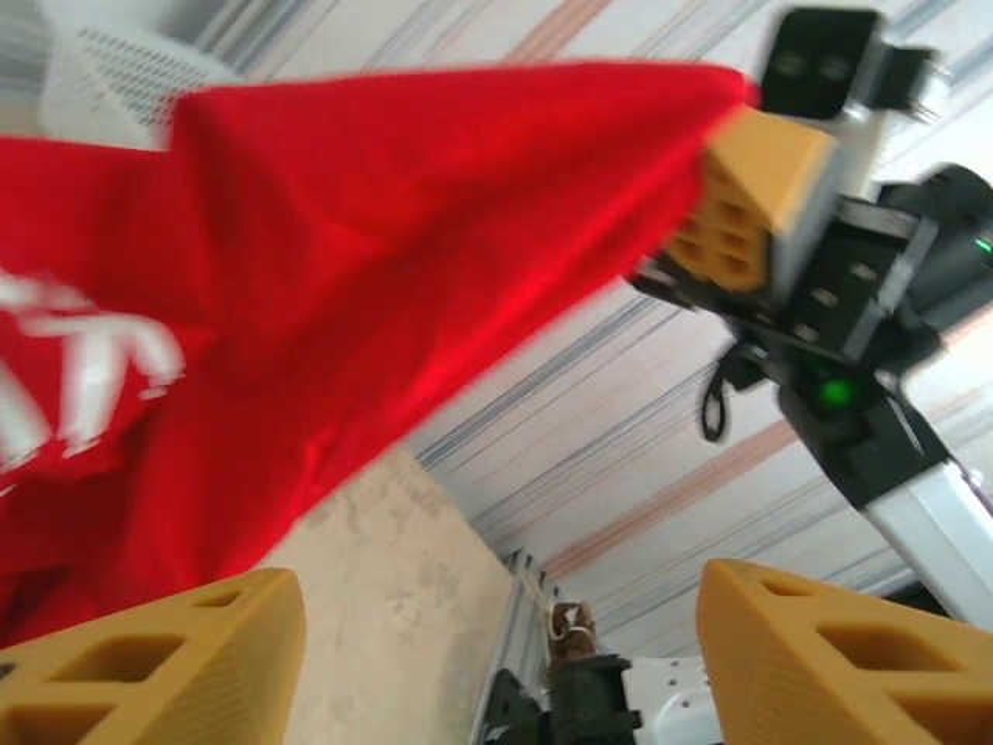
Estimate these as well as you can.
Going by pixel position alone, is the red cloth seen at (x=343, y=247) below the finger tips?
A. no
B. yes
A
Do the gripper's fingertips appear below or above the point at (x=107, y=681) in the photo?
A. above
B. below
A
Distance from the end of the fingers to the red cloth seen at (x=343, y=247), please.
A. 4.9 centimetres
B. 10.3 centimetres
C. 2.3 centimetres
B
